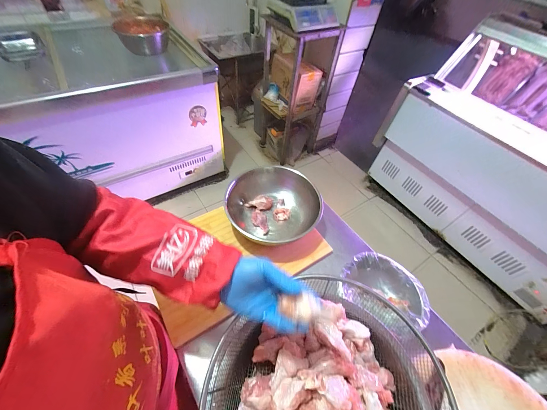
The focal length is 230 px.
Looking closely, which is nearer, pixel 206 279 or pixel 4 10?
pixel 206 279

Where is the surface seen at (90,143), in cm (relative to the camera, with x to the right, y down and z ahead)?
(-99.8, -33.5, 127.8)

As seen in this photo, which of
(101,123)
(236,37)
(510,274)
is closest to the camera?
(101,123)

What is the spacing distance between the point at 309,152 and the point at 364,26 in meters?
0.99

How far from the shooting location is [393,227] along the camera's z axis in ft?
5.92

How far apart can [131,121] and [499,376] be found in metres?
1.70

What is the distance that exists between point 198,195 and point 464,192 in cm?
184.7

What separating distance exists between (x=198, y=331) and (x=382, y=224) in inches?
64.66

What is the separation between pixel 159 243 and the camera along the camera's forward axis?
334 mm

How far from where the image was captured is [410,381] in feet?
1.46

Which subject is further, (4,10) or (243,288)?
(4,10)

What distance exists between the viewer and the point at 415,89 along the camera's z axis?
1426mm

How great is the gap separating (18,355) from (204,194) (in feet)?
5.73

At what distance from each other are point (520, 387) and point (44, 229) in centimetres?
90.1

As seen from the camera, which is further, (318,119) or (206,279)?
(318,119)

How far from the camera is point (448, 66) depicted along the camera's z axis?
145.4cm

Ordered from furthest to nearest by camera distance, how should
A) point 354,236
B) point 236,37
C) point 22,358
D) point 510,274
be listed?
1. point 236,37
2. point 510,274
3. point 354,236
4. point 22,358

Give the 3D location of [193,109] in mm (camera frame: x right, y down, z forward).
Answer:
(-461, -552, 1354)

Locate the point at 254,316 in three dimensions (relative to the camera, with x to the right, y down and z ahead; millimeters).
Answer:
(-29, 168, 354)

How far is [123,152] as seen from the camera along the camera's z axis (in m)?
1.36

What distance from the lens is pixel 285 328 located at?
1.111 ft

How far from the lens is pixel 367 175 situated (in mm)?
2069

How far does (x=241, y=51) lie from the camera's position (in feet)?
6.11
